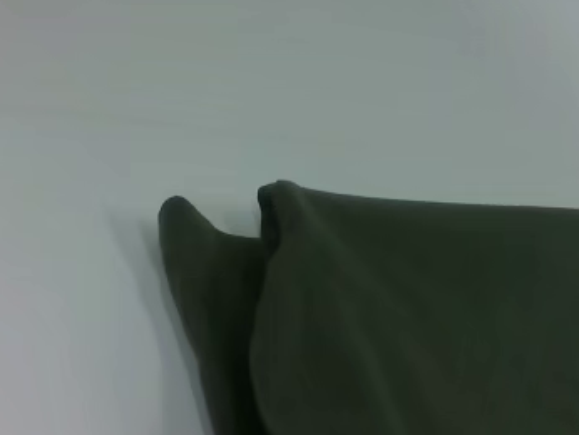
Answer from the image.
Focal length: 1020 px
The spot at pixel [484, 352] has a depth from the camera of 36 centimetres.
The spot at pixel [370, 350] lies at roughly 33 centimetres from the camera.
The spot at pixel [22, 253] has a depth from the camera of 32 centimetres.
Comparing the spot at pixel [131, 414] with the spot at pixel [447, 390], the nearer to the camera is the spot at pixel [131, 414].
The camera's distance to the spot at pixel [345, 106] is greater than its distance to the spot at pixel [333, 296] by 14 centimetres.
